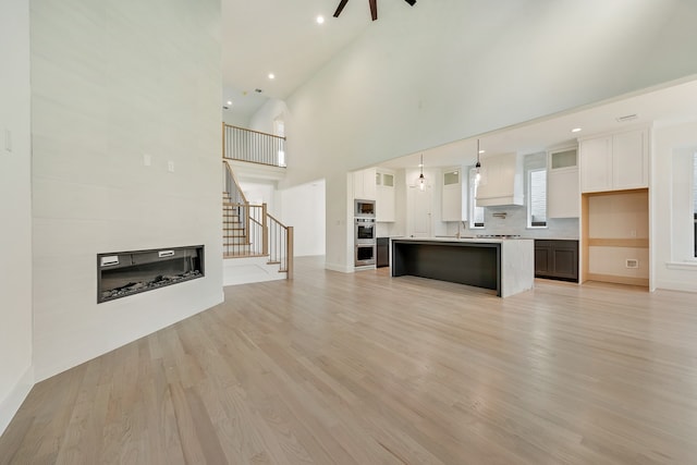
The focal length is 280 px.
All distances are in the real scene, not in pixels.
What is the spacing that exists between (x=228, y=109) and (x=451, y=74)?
10.2 metres

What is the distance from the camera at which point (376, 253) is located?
7609 millimetres

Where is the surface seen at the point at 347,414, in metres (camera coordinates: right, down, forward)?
(0.00, 1.03, 1.57)

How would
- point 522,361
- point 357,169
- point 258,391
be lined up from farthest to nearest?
1. point 357,169
2. point 522,361
3. point 258,391

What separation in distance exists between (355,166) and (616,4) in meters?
4.56

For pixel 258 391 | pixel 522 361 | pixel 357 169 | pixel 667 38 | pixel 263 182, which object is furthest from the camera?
pixel 263 182

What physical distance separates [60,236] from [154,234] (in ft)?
2.79

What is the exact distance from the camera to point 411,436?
1.39 m

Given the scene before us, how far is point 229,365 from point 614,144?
7017mm

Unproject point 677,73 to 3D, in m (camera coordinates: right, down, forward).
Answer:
(3.13, -1.51, 2.63)

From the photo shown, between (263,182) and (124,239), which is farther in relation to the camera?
(263,182)

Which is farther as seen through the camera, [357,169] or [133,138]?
[357,169]

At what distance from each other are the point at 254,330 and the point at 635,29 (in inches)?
200

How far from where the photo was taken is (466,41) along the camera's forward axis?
432 centimetres

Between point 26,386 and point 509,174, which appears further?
point 509,174

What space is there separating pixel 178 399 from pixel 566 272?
22.6 ft

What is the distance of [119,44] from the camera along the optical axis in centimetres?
269

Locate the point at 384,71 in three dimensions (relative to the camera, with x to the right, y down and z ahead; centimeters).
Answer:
(77, -339, 582)

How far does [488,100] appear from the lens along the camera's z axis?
404cm

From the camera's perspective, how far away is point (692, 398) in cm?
171

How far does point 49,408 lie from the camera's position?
166 centimetres

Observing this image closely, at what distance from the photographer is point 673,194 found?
494cm

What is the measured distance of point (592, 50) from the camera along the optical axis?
314cm
